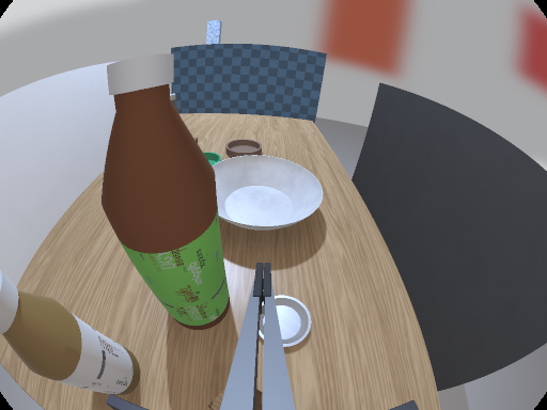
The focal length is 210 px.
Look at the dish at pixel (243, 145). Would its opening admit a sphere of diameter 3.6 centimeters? yes
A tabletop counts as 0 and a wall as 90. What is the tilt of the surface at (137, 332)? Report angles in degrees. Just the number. 0
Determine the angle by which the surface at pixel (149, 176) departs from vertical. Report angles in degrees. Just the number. 26
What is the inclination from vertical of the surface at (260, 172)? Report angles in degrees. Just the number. 43
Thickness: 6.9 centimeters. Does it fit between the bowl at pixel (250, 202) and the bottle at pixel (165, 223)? no
